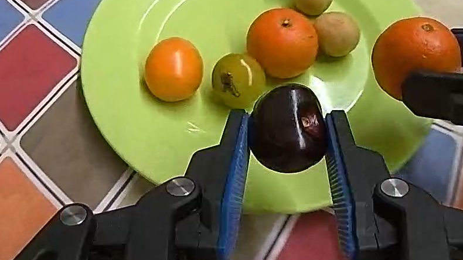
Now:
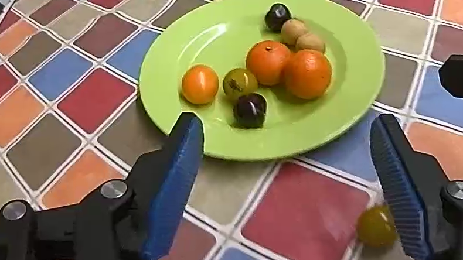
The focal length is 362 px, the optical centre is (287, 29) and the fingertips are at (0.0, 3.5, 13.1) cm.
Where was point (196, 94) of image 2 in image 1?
[166, 85]
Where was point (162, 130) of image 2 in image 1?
[104, 136]
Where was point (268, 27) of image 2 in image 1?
out of view
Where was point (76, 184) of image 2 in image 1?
out of view
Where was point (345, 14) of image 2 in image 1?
out of view
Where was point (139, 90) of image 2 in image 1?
[81, 65]
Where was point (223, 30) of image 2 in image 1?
out of view
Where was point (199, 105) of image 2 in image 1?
[171, 103]
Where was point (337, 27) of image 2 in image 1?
out of view
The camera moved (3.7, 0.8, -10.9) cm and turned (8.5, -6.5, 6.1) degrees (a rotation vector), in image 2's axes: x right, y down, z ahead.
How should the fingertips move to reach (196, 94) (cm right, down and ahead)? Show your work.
In image 1: (166, 85)
Lens distortion: small
Without the rotation = (166, 85) rotated by (-8.5, 6.5, -6.1) degrees = (216, 150)
Shift in y = 150 − 94 = 56 px
Pixels from centre = 150 − 29 = 121 px
Depth = (focal length × move down − pixels from centre × move ahead) ÷ shift = (362 × 0.8 − 121 × (-10.9)) ÷ 56 = (289.6 − (-1318.9)) ÷ 56 = 1608.5 ÷ 56 = 28.7 cm
Right of the camera ≈ -7.5 cm
Down from the camera ≈ 5.4 cm
From the fingertips = (right, down, depth) − fingertips = (-7.5, 5.4, 28.7) − (0.0, 3.5, 13.1) = (-7.5, 1.9, 15.6) cm
Between the fingers? no
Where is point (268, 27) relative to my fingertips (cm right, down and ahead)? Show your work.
In image 1: out of view, so can't triangulate
Depth by eye ≈ 37.7 cm
Right of the camera = (x − centre x) × depth ÷ focal length = (268 − 287) × 37.7 ÷ 362 = -2.0 cm
Down from the camera = (y − centre y) × depth ÷ focal length = (27 − 29) × 37.7 ÷ 362 = -0.2 cm
From the fingertips = (right, down, depth) − fingertips = (-2.0, -0.2, 37.7) − (0.0, 3.5, 13.1) = (-2.0, -3.7, 24.6) cm
Between the fingers? no
